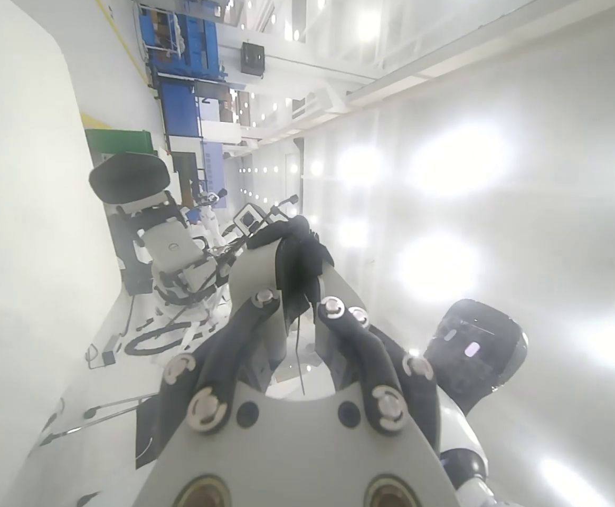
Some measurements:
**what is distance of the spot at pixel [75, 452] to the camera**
142.6 cm

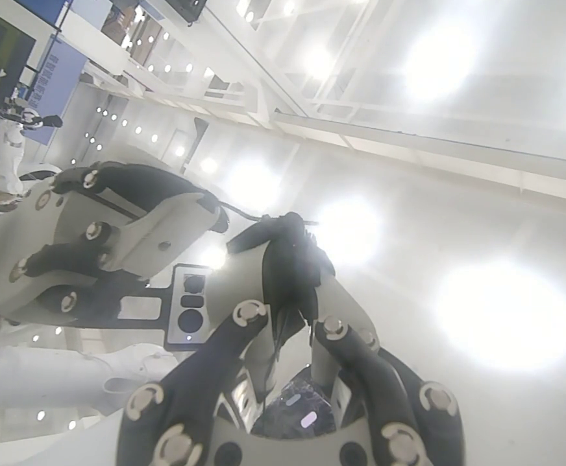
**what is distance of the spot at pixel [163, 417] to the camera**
7.0 cm

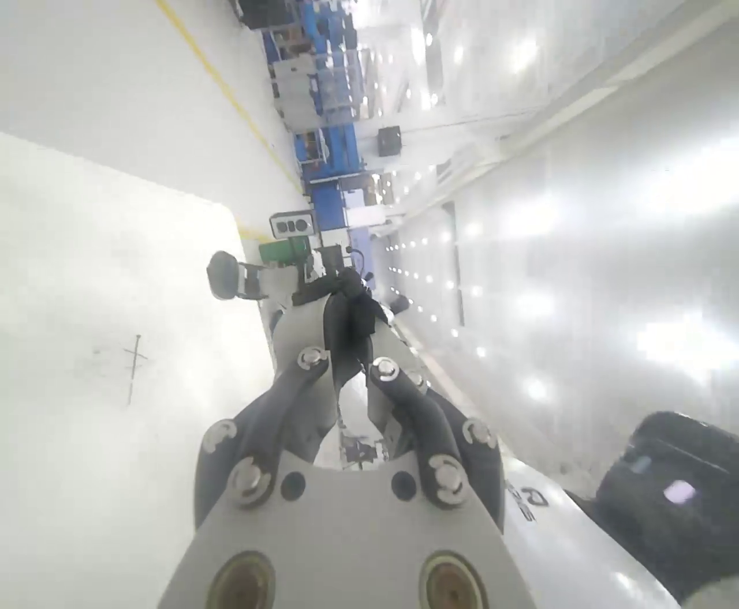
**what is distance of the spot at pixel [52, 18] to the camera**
100.7 cm

